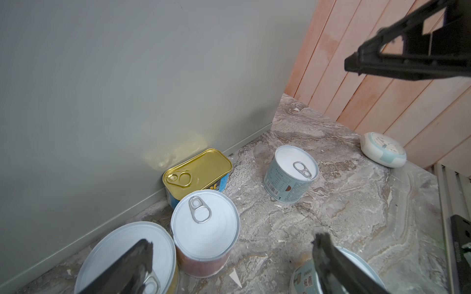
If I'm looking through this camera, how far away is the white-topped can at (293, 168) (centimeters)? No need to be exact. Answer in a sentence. From the viewpoint of this photo, the white-topped can at (293, 168) is 26 cm away.
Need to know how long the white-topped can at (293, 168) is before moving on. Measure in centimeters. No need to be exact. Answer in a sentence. The longest visible dimension of the white-topped can at (293, 168) is 10 cm.
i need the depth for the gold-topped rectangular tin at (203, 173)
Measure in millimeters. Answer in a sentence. Relative to the camera, the gold-topped rectangular tin at (203, 173) sits at a depth of 243 mm.
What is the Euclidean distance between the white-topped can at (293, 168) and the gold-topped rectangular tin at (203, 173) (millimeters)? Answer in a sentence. The estimated distance from the gold-topped rectangular tin at (203, 173) to the white-topped can at (293, 168) is 142 mm.
